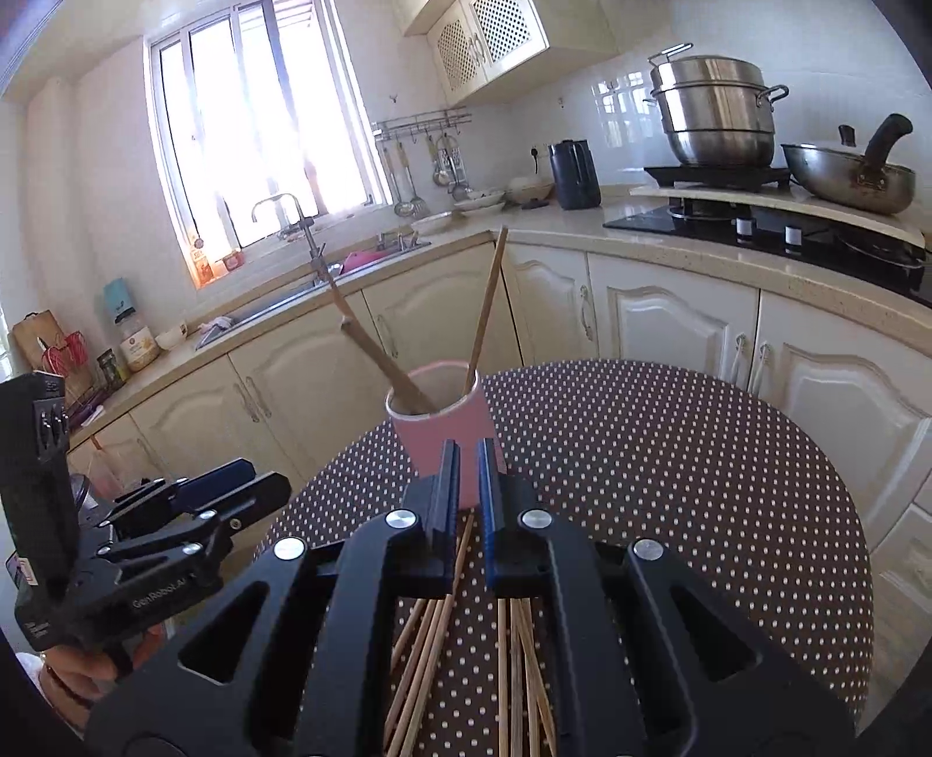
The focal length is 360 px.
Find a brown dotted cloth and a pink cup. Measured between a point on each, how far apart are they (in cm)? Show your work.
Brown dotted cloth: at (671, 456), depth ≈ 28.2 cm
Pink cup: at (464, 418), depth ≈ 26.3 cm
Gap in the image plane ≈ 19.4 cm
Depth gap = 28.2 - 26.3 = 1.9 cm
Straight-line distance = √(gap in the image plane² + depth gap²) = √(19.4² + 1.9²) = 19.5 cm
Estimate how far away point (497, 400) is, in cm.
43.6
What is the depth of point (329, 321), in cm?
92.8
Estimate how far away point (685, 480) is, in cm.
25.4
